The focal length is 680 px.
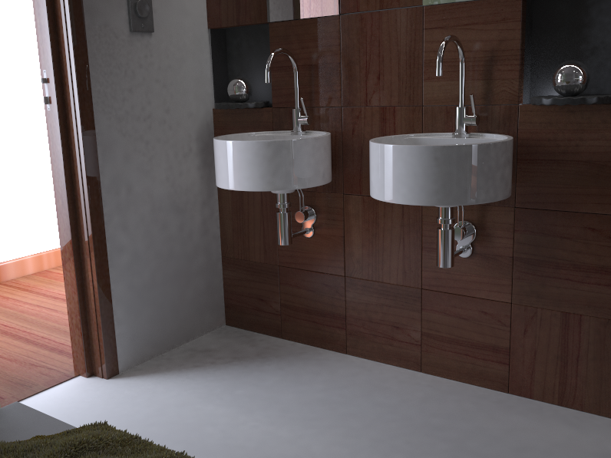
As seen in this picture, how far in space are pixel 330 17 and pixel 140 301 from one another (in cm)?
127

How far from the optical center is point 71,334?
2.53m

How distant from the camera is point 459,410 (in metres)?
2.20

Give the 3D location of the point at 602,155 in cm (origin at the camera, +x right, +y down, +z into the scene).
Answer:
(85, -21, 200)

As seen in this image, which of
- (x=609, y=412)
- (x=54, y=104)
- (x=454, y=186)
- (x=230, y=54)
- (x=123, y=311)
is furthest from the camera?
(x=230, y=54)

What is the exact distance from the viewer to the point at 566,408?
2200 mm

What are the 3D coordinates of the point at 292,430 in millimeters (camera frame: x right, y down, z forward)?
(-42, 623, 2097)

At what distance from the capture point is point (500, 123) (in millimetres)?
2144

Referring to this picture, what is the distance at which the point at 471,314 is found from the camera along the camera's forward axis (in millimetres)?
2326

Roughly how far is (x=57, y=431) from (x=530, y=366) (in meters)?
1.57

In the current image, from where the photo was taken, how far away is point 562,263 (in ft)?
6.96

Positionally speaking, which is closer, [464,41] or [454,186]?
[454,186]

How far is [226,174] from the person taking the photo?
2295mm

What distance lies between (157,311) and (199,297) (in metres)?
0.24

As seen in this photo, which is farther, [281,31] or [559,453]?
[281,31]

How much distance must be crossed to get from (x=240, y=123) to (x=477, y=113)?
986 millimetres

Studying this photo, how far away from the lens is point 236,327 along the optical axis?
2.98 meters

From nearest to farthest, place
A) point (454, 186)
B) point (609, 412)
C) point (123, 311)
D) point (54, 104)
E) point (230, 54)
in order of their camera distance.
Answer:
point (454, 186), point (609, 412), point (54, 104), point (123, 311), point (230, 54)

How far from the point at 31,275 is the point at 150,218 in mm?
1690

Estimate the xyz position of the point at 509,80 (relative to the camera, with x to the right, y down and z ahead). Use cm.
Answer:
(62, -45, 210)

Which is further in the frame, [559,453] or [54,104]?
[54,104]

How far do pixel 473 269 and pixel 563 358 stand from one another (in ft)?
1.27

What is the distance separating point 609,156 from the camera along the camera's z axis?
1987 millimetres
